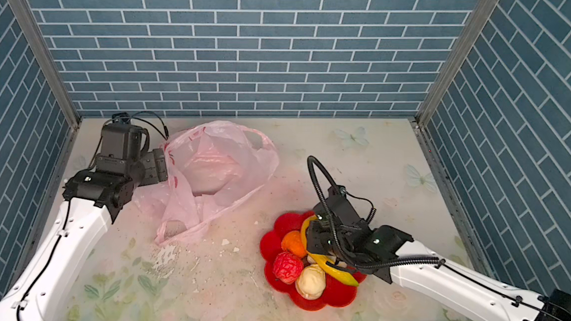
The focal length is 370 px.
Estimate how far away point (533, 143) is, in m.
0.811
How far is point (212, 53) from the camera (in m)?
1.069
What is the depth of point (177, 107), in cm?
124.4
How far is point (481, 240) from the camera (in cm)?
99.8
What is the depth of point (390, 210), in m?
1.025
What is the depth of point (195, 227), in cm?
85.8
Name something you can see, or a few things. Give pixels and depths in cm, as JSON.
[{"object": "red fake strawberry", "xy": [287, 266], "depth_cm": 83.3}]
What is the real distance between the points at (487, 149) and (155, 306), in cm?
93.1
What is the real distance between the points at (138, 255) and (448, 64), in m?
1.047
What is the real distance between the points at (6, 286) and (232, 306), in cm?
56.8
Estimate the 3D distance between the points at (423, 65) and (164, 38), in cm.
77.9
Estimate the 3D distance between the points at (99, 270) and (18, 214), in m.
0.274
